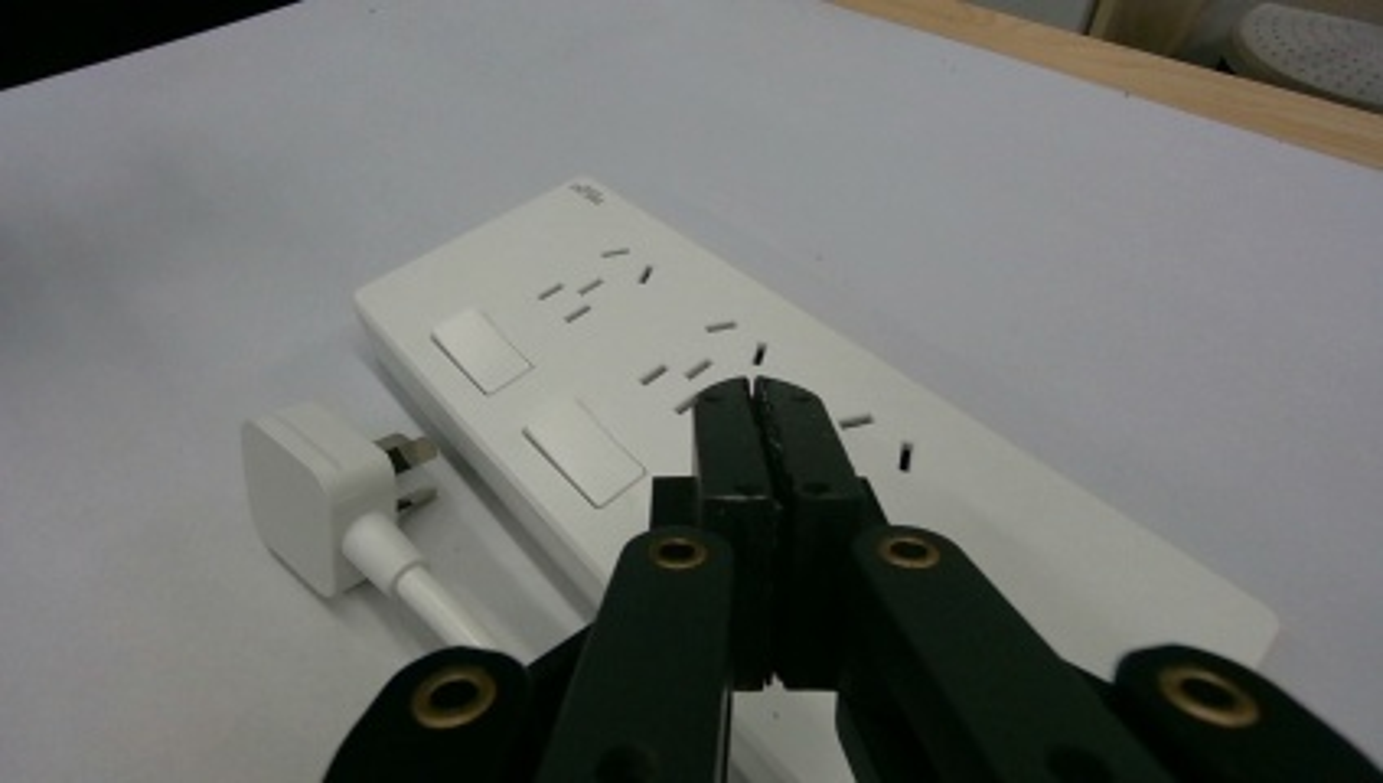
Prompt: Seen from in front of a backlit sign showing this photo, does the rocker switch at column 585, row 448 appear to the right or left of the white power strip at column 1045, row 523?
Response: left

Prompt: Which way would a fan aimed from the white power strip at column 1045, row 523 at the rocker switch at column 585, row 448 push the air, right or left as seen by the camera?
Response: left

